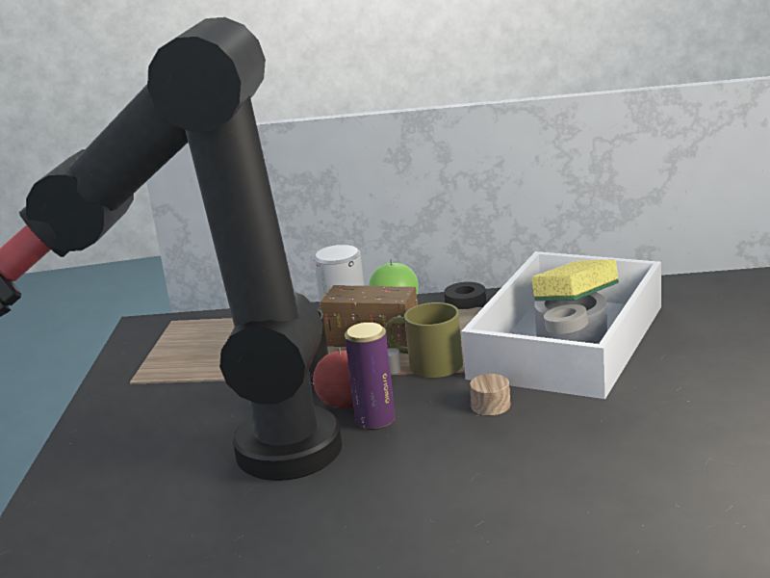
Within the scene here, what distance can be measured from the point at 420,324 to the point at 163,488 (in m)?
0.447

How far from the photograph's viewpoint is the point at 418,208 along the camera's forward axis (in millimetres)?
2151

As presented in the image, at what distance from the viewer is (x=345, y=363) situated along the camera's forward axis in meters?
1.491

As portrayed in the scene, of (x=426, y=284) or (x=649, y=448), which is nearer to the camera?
(x=649, y=448)

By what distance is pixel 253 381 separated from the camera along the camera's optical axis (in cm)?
133.1

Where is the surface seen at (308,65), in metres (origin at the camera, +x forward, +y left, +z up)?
(4.065, 0.278, 0.814)

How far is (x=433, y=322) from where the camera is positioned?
162.2cm

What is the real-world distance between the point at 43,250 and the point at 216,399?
0.321 m

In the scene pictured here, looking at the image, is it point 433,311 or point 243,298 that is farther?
point 433,311

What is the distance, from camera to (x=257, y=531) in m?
1.280

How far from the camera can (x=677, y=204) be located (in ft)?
6.981

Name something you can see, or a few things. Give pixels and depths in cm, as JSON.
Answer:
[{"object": "can", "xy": [370, 376], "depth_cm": 142.8}, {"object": "cylinder", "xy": [490, 394], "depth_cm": 145.3}]

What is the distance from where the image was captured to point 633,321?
1.575 meters

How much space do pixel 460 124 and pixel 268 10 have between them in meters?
2.090

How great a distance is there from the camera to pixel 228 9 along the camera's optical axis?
12.997 ft

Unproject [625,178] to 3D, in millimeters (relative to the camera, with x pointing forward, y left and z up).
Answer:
(2112, -453, 208)

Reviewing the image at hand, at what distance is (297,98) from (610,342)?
2812 millimetres

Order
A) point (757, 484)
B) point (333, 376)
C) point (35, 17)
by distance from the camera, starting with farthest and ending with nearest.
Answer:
point (35, 17) > point (333, 376) > point (757, 484)
